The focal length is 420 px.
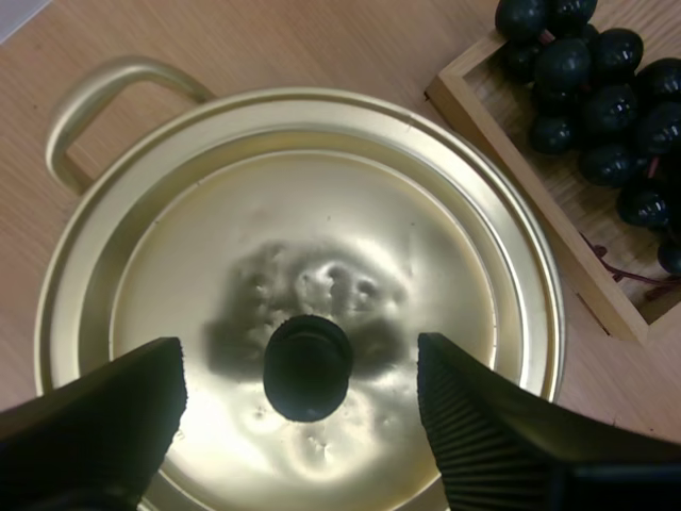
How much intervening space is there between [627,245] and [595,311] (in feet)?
0.121

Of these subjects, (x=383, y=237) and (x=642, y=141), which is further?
(x=642, y=141)

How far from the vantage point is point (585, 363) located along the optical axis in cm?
21.8

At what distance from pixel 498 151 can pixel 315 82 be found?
0.311 ft

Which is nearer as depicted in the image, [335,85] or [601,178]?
[601,178]

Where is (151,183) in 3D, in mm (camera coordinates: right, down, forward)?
(-61, -22, 127)

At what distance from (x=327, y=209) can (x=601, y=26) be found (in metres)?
0.174

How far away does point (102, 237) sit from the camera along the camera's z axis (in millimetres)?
127

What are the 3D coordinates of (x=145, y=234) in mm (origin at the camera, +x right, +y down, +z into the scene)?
(-66, -6, 134)

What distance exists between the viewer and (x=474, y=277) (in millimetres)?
143

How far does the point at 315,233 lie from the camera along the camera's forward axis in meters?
0.136

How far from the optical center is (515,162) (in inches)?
7.32

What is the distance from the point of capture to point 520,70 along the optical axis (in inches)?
7.26

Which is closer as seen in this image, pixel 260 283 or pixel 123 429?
pixel 123 429

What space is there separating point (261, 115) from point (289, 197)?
0.087 feet

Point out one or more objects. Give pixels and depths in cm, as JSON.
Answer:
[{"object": "lid knob", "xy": [310, 373], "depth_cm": 11.2}]

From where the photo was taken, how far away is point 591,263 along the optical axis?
19.0cm

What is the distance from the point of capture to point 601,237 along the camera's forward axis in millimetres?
205
